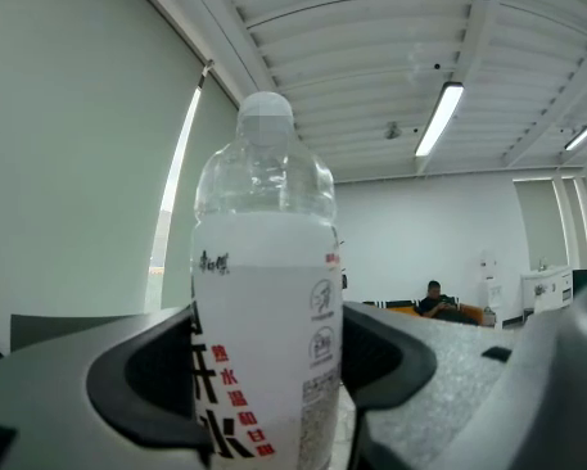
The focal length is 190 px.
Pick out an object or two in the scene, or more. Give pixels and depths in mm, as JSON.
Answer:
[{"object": "bottle", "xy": [266, 337], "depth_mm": 72}]

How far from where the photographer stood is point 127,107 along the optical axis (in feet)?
1.899

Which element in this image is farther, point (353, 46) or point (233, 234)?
point (353, 46)

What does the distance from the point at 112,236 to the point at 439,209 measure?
14.301ft

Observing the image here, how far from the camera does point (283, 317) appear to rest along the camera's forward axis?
0.241ft

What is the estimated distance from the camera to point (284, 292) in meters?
0.074

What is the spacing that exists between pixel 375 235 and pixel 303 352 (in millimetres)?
3670

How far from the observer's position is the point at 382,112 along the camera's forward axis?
82.46 inches

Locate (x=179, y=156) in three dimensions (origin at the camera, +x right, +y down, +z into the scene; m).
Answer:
(-0.649, -0.447, 0.931)

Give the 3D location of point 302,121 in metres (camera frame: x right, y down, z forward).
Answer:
(0.151, -1.506, 2.326)

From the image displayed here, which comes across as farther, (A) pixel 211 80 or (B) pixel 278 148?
(A) pixel 211 80

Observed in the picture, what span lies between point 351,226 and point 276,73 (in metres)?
2.764

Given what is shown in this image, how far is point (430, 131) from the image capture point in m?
1.852

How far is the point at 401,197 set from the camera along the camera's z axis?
344.7 cm

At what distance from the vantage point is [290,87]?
1.742m

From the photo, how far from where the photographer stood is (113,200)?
58.9cm

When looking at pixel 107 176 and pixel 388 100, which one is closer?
pixel 107 176

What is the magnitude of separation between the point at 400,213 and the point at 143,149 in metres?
3.800
